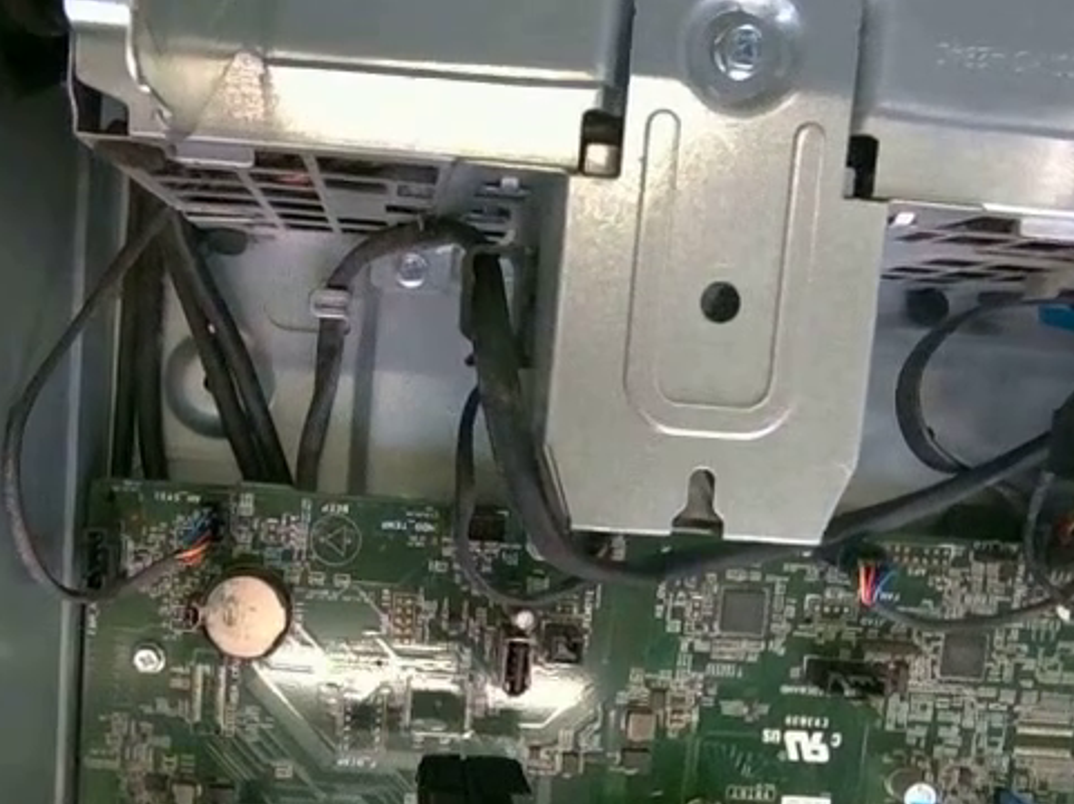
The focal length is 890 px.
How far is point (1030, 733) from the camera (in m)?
0.228
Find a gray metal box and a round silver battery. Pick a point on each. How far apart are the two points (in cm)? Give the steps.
Gray metal box: at (717, 284), depth ≈ 13.3 cm
Round silver battery: at (244, 617), depth ≈ 21.4 cm
Offset in the image plane ≈ 10.8 cm
Depth offset = 21.4 − 13.3 = 8.1 cm
Total distance = √(offset in the image plane² + depth offset²) = √(10.8² + 8.1²) = 13.5 cm
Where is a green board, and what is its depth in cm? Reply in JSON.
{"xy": [374, 677], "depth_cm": 22.3}
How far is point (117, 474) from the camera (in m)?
0.225
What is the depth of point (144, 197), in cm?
20.2
